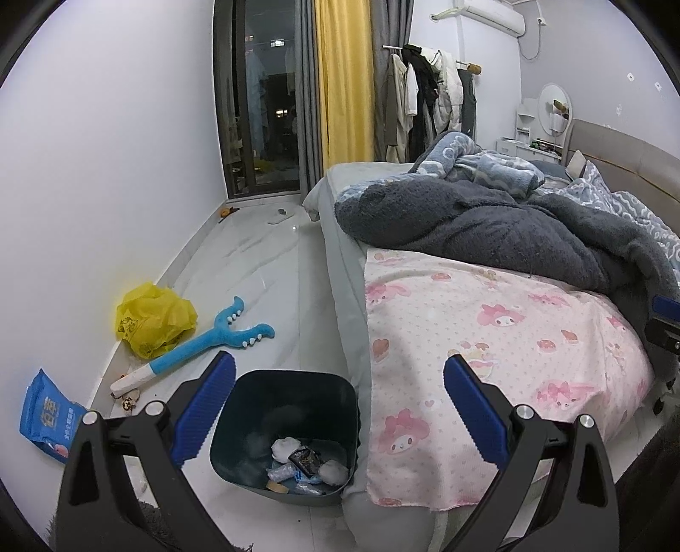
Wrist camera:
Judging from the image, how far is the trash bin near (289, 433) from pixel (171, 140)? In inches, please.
It's about 61.8 inches.
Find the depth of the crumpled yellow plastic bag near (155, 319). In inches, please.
Somewhere near 30.1 inches.
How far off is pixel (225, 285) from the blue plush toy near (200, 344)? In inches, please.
It comes to 17.1 inches.
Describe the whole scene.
This is a bedroom where a bed with a pink printed cloth and a rumpled grey blanket takes up the right side. On the left, a yellow plastic bag, a blue and white claw-ended object and a blue packet lie near the wall, with a dark trash bin close to the bed. At the back are a dark window, yellow and grey curtains, hanging clothes and an air conditioner, and two gripper arms show at the bottom.
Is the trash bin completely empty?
No, there is some rubbish at the bottom of it.
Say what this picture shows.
A bedroom with an unmade bed, a dark trash bin beside it, and a few items lying along the wall on the pale floor.
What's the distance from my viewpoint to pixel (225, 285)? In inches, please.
The camera is 46.5 inches from pixel (225, 285).
